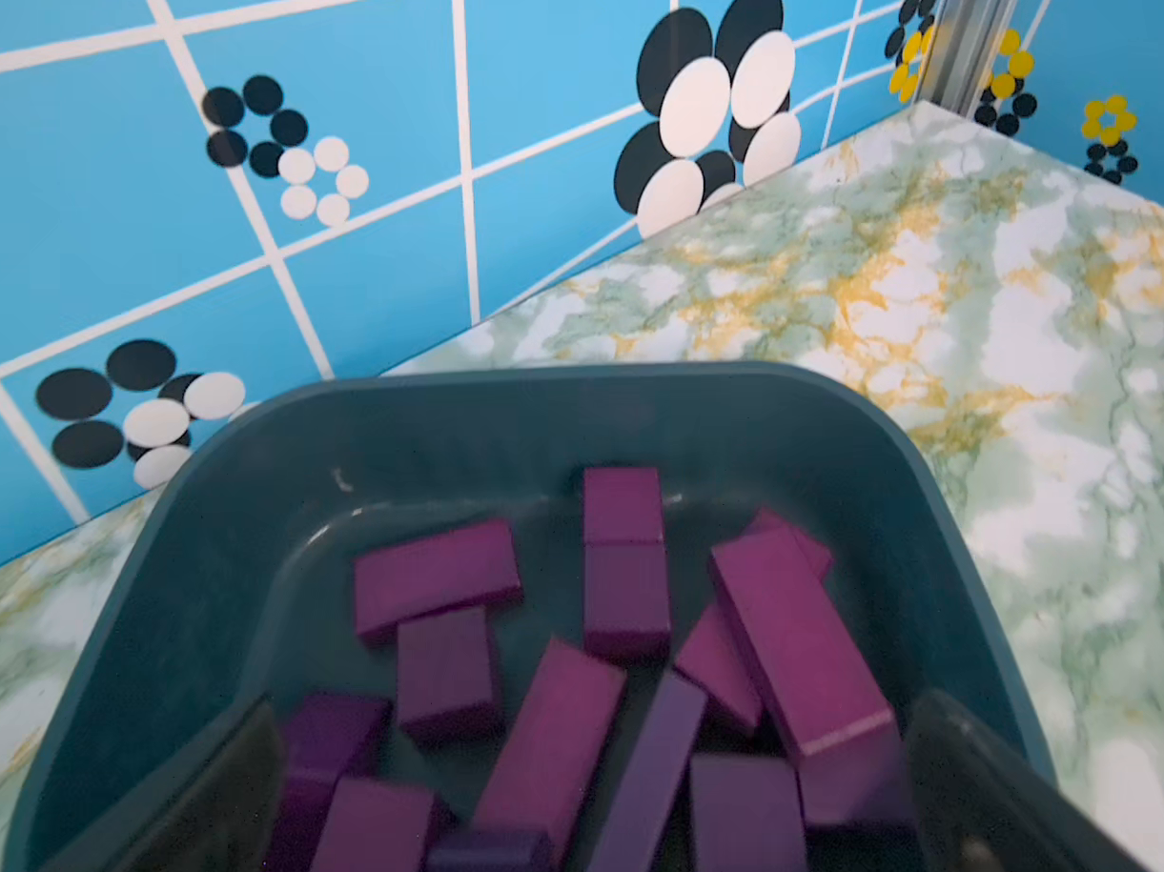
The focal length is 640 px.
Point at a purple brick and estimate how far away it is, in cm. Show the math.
Pixel: (742, 789)
Edge pixels: (692, 832), (803, 827)
Apparent size = sqrt((803 - 692)**2 + (832 - 827)**2) = 111 px
Real size ~ 2.9 cm
Depth = focal length * real size / apparent size = 640 * 2.9 / 111 = 16.7 cm
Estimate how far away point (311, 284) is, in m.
0.30
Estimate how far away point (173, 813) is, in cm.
7.3
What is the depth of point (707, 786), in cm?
17.5
